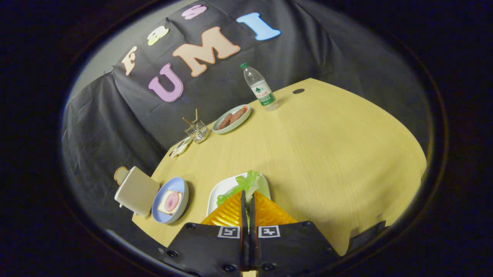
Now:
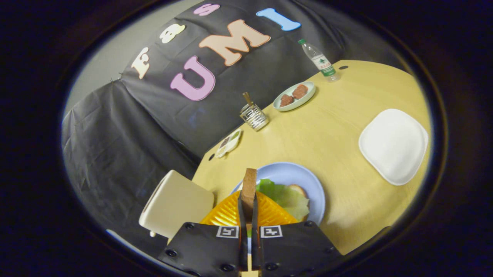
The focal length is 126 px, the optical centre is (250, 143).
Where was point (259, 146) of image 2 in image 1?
[189, 158]
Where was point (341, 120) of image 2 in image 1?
[231, 159]
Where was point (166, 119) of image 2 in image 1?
[143, 114]
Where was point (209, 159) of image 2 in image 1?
[169, 155]
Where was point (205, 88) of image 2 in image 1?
[175, 93]
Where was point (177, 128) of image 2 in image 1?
[151, 123]
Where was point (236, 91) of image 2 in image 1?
[200, 98]
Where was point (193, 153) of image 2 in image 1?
[162, 145]
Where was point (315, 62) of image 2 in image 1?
[253, 90]
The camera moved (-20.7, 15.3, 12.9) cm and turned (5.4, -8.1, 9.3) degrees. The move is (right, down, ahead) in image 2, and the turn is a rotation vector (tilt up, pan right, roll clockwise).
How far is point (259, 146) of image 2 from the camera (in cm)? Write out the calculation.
Same point in image 1: (189, 158)
Lens distortion: too large to triangulate
Depth by eye ~ 40.8 cm
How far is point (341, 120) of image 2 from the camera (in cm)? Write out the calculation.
Same point in image 1: (231, 159)
Lens distortion: too large to triangulate
Depth by eye ~ 23.5 cm
